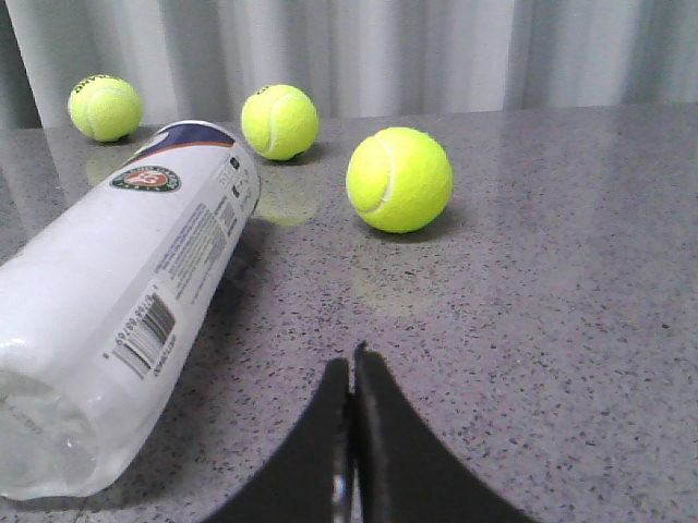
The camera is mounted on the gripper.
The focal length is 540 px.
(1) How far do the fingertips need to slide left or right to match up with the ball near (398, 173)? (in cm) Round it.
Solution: right 3 centimetres
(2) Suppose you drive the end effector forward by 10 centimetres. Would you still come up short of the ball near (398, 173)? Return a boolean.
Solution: true
